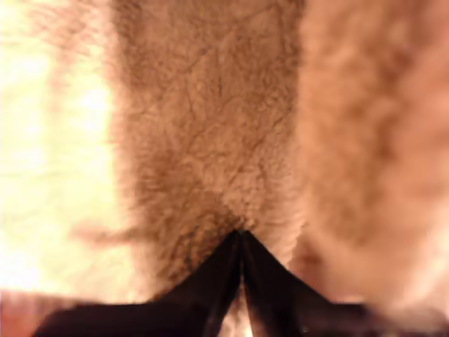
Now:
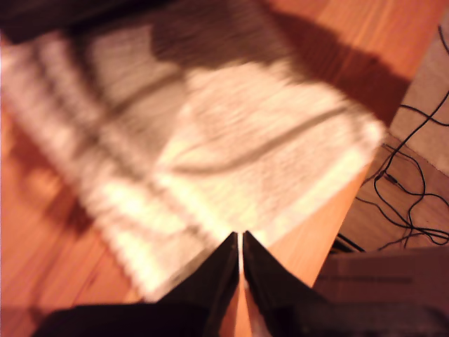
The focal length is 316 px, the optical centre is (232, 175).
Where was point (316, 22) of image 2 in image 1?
out of view
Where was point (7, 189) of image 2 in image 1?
out of view
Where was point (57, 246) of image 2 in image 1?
out of view
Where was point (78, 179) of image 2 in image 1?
out of view
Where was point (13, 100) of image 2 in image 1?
out of view
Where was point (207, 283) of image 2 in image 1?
on the gripper
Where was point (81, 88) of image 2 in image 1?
out of view
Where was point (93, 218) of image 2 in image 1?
out of view
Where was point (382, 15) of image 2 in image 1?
out of view
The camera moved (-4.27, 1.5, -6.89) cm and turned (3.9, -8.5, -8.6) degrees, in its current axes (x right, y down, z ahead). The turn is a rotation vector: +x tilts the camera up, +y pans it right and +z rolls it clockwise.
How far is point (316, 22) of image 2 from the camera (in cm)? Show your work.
Same point in image 1: out of view, so can't triangulate
Depth: about 22.4 cm
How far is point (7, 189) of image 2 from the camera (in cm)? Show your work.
Same point in image 1: out of view, so can't triangulate
Depth: about 14.8 cm
